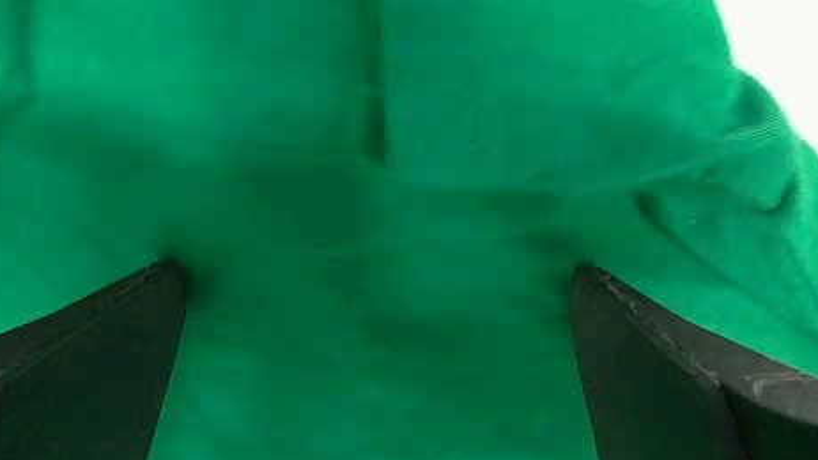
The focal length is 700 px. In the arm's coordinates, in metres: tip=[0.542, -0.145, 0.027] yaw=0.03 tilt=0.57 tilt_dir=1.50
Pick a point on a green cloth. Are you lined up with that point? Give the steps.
Green cloth: pixel (363, 45)
Where the gripper would land: (373, 276)
Gap right in the image: about -0.002 m
Gap up in the image: about 0.049 m
Image right, in the arm's axes = (cos(yaw), sin(yaw)) = (cos(0.03), sin(0.03)) = (1.000, 0.030)
Image up, in the arm's axes = (-sin(yaw), cos(yaw)) = (-0.030, 1.000)
Move = gap right * image right + gap up * image up = -0.002 * (1.000, 0.030) + 0.049 * (-0.030, 1.000) = (-0.003, 0.049) m
Goal = tip + move = (0.542, -0.145) + (-0.003, 0.049) = (0.539, -0.096) m
Distance to move = sqrt((-0.003)^2 + 0.049^2) = 0.049 m
Lined up (within 0.02 m)? 0.049 >= 0.02, so no
